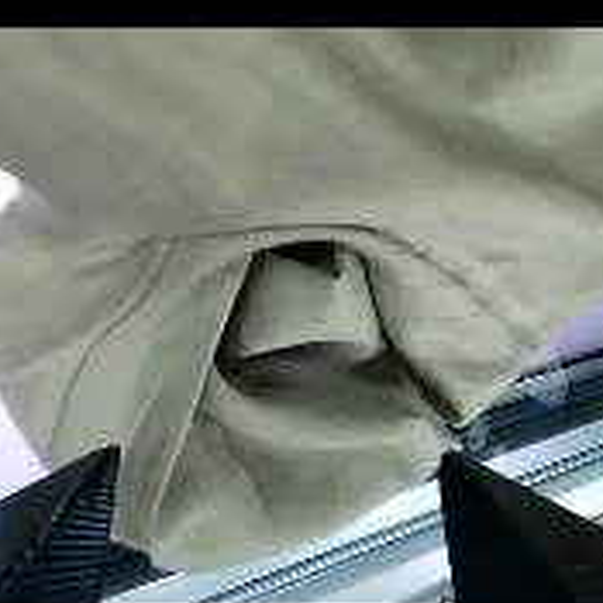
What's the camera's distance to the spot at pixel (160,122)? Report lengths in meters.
0.189 m

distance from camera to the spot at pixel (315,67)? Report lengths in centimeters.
20.5 cm

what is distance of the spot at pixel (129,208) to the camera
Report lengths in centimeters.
20.1 cm

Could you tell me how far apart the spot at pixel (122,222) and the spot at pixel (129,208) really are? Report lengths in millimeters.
5 mm

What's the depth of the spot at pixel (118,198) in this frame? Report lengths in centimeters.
19.8 cm

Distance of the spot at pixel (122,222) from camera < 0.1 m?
no

